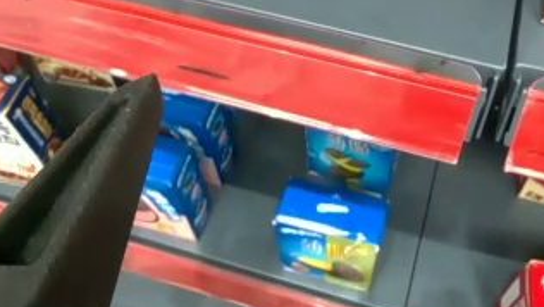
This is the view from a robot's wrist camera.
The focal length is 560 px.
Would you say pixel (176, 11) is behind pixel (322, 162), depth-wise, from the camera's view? no
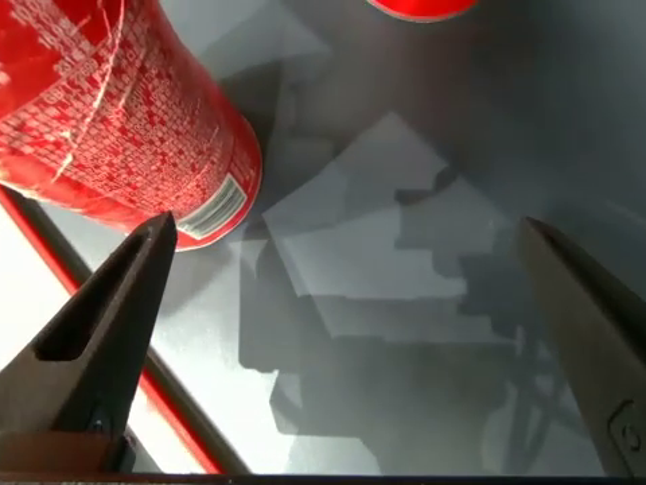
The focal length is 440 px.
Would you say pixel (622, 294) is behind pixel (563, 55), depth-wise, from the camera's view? no
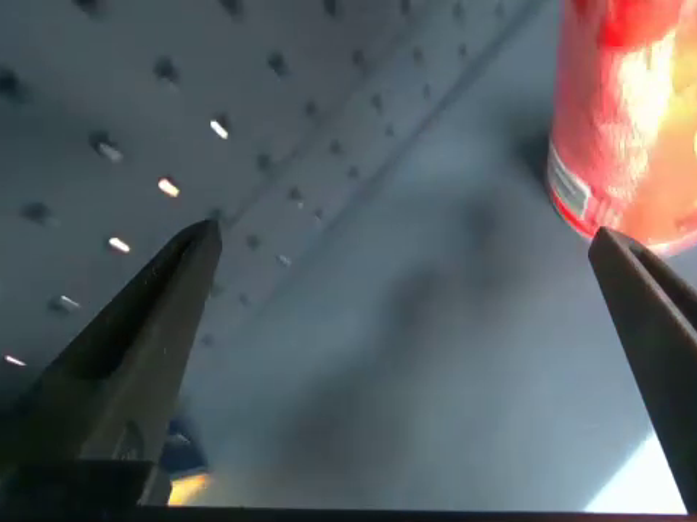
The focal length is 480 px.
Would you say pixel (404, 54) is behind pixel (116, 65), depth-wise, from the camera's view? yes
